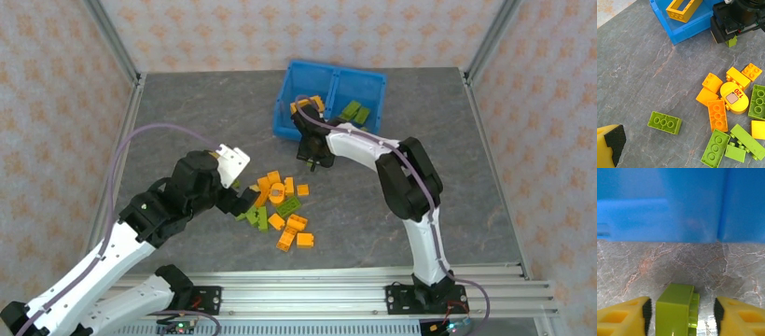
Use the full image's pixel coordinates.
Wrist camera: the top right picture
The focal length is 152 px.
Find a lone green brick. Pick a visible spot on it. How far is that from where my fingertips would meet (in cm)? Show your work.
Where the fingertips would meet: pixel (698, 132), depth ~ 9.4 cm
Lone green brick: pixel (664, 122), depth ~ 31.3 cm
Ahead = object depth - fingertip depth = 31.3 - 9.4 = 21.9 cm
Right of the fingertips ~ -6.7 cm
Down from the fingertips ~ 6.2 cm
Straight-line distance = sqrt(ahead**2 + right**2 + down**2) = sqrt(21.9**2 + (-6.7)**2 + 6.2**2) = 23.7 cm
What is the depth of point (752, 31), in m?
0.38
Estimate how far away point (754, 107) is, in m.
0.29
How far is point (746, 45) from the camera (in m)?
0.37
